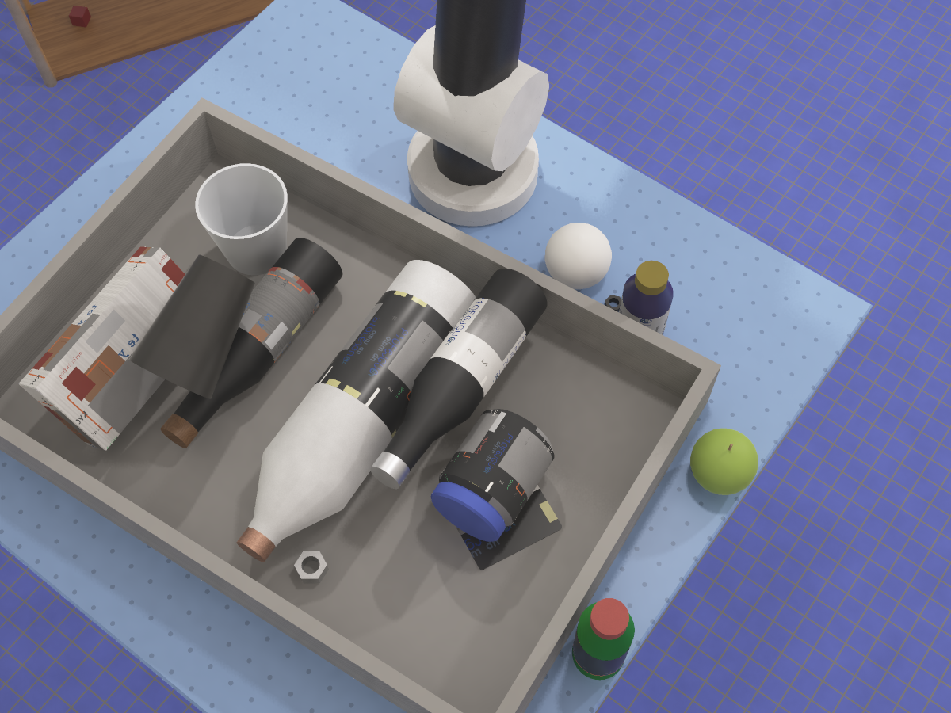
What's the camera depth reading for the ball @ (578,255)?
It's about 116.9 cm away.
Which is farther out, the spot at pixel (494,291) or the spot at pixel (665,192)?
The spot at pixel (665,192), by depth.
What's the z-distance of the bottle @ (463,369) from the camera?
The depth is 106.4 cm.
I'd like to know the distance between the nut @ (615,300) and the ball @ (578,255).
Around 7.3 cm.
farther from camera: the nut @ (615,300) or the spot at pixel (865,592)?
That's the spot at pixel (865,592).
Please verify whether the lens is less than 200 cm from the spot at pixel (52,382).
yes
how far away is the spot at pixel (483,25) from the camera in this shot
Somewhere near 105.9 cm.
